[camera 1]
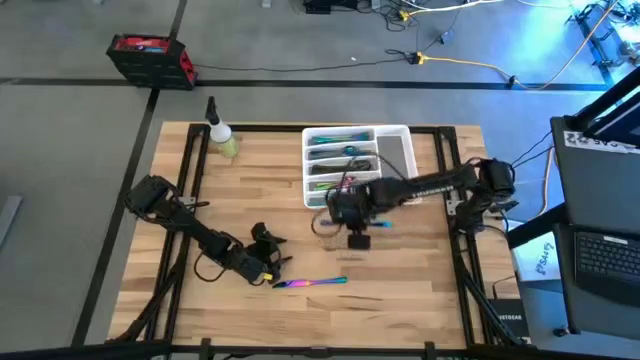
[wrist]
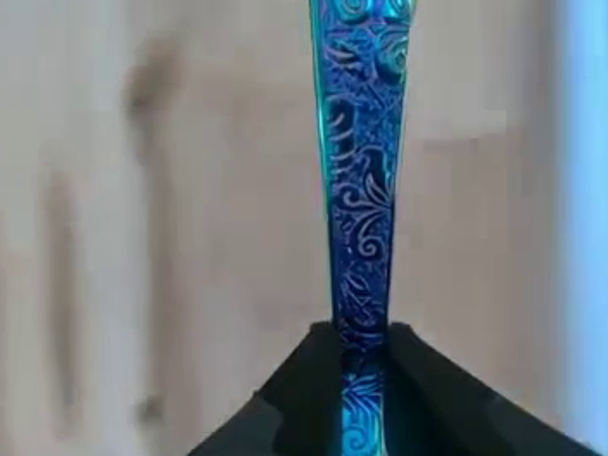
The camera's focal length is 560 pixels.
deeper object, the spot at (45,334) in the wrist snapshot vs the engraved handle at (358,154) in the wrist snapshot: the spot at (45,334) in the wrist snapshot
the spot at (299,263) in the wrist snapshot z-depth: 19.1 cm
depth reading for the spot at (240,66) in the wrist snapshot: 18.7 cm
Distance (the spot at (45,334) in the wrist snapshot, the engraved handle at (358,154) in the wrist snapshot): 14.8 cm
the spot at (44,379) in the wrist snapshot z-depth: 19.2 cm
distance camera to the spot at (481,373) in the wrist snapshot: 19.4 cm
